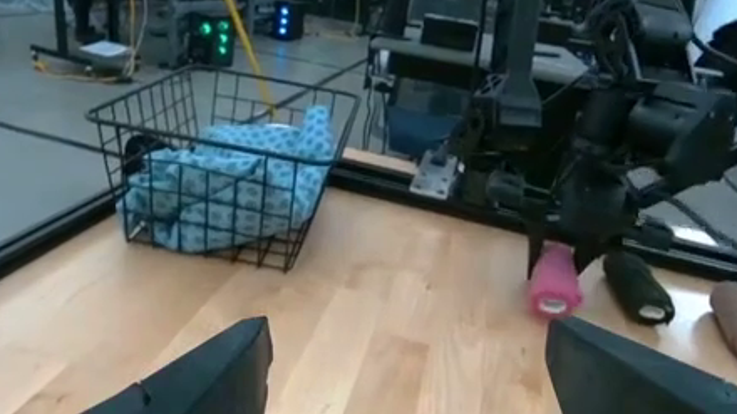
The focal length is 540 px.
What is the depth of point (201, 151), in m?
0.486
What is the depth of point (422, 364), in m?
0.431
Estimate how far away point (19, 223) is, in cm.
208.6
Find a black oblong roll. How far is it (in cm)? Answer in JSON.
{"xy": [640, 287], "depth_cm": 54.7}
